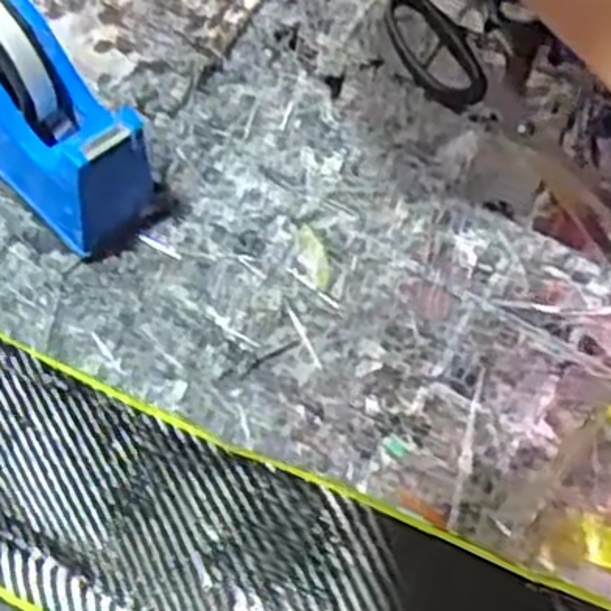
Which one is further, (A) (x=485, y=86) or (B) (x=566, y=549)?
(A) (x=485, y=86)

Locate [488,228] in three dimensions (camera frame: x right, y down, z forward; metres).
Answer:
(0.107, -0.046, 0.611)

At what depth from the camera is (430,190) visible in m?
0.619

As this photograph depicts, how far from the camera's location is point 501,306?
592 millimetres

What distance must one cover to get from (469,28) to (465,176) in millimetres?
102

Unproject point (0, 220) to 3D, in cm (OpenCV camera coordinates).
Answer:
(-18.1, -5.1, 58.2)

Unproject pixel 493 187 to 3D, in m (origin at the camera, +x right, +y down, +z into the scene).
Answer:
(0.112, -0.071, 0.621)

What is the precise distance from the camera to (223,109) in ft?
2.070

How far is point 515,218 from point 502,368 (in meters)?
0.095

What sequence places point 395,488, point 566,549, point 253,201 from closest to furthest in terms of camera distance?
1. point 566,549
2. point 395,488
3. point 253,201

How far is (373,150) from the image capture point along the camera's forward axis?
0.626 meters

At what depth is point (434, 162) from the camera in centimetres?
62.6

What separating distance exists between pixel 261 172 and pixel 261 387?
13.6 cm

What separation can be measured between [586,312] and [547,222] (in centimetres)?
6.0

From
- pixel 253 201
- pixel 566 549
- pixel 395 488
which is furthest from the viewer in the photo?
pixel 253 201

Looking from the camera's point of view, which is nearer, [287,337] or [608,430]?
[608,430]

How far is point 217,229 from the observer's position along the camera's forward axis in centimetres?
59.6

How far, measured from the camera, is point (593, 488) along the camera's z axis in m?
0.430

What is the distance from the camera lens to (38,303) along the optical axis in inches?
22.48

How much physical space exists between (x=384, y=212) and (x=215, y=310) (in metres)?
0.119

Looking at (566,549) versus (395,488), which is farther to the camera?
(395,488)

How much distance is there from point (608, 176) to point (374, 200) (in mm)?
141

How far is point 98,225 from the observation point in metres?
0.581
